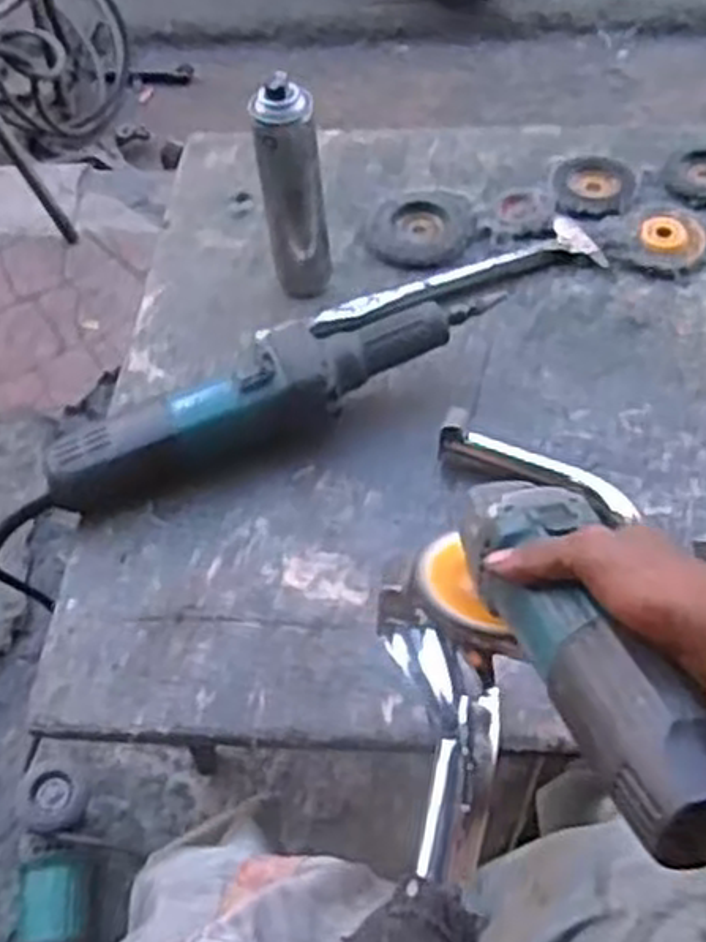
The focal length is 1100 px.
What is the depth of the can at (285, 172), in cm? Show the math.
Opposite edges: (277, 72), (306, 299)
Real span ≈ 19.4 cm
Span in pixels = √((306 − 277)² + (299 − 72)²) = 229 px
Distance = focal length × real span / span in pixels = 1100 × 19.4 / 229 = 93.2 cm
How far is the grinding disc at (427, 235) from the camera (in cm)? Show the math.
Opposite edges: (364, 230), (476, 230)
Real span ≈ 10.7 cm
Span in pixels = 476 − 364 = 112 px
Distance = focal length × real span / span in pixels = 1100 × 10.7 / 112 = 105.1 cm
